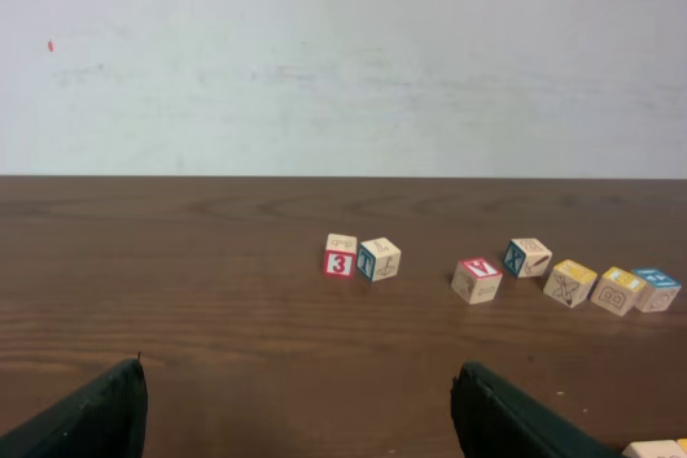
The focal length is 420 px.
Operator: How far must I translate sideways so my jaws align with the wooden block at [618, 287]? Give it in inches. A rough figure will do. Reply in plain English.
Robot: The side offset from the fingertips to the wooden block at [618, 287] works out to 12in right.
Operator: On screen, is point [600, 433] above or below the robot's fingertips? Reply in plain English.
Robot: Point [600, 433] appears below the robot's fingertips in the image.
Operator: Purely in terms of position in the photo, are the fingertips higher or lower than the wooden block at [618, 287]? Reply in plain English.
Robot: In the photo, the fingertips appear lower than the wooden block at [618, 287].
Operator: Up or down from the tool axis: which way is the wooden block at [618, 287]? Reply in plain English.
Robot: To aim directly at the wooden block at [618, 287], the end effector must shift, in its own frame, down.
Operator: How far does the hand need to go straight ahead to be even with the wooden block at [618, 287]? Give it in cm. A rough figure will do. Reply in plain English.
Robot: The wooden block at [618, 287] lies ahead of the gripper tips, along the gripper axis, by 26cm.
